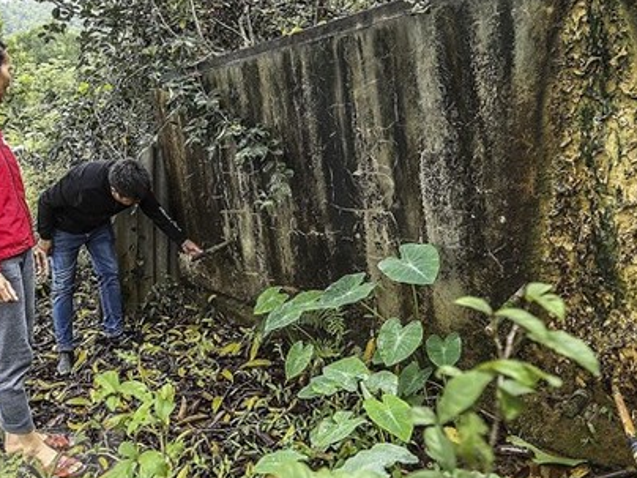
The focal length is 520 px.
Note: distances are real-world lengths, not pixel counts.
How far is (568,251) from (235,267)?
2099 mm

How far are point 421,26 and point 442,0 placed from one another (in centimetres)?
12

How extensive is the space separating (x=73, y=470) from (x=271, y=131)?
193 cm

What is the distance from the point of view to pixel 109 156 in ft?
13.6

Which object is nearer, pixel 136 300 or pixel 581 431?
pixel 581 431

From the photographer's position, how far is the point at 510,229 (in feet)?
6.69

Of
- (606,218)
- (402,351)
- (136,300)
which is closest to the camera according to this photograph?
(606,218)

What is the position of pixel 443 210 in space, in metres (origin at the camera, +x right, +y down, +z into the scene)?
(0.52, -0.12, 2.22)

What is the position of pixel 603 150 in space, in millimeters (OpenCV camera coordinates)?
(927, -293, 1766)

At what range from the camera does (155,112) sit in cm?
377

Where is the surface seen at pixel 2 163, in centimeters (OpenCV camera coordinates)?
(-143, -34, 224)

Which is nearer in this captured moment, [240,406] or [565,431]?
[565,431]

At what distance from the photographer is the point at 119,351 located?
11.2 feet

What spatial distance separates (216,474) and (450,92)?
187cm

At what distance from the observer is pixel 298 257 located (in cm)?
298

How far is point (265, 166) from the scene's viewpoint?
292 centimetres

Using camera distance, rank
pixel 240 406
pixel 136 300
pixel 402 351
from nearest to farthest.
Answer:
pixel 402 351
pixel 240 406
pixel 136 300

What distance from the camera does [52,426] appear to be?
281 centimetres

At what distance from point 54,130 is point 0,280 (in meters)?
2.68

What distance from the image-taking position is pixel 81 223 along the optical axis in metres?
3.27

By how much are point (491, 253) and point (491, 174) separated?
1.02 feet

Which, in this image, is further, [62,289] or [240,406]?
[62,289]

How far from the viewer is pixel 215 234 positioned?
11.6 feet
